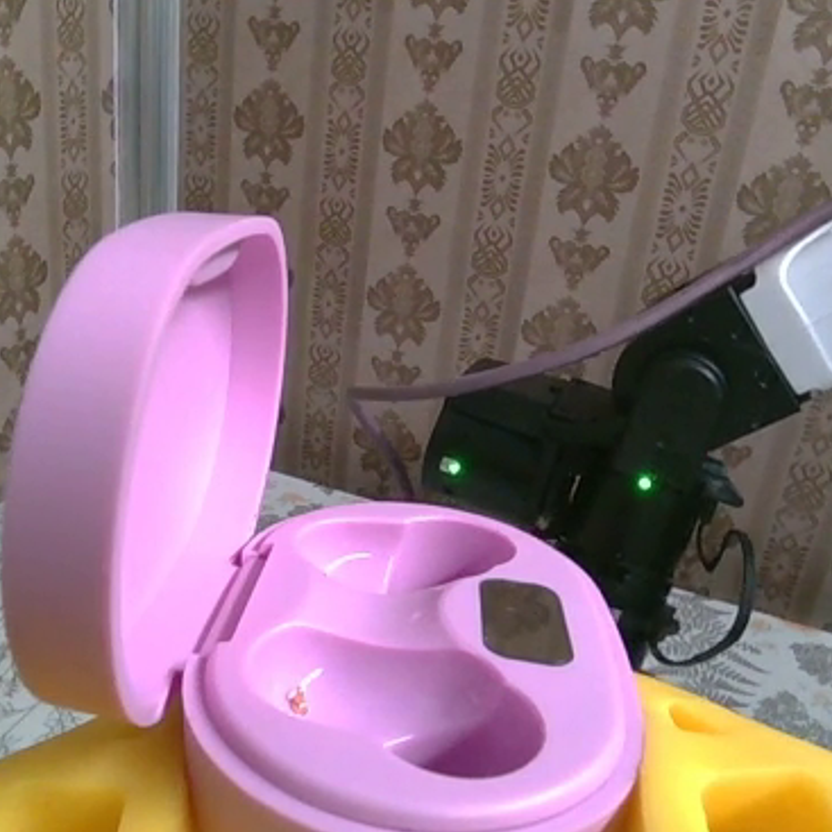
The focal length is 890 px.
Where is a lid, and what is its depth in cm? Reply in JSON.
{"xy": [128, 388], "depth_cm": 6.9}
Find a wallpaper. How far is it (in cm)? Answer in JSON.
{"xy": [515, 94], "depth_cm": 67.8}
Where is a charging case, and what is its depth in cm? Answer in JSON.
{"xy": [400, 678], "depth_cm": 8.3}
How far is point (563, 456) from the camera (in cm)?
40.5
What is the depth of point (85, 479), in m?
0.07
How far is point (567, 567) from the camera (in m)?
0.10
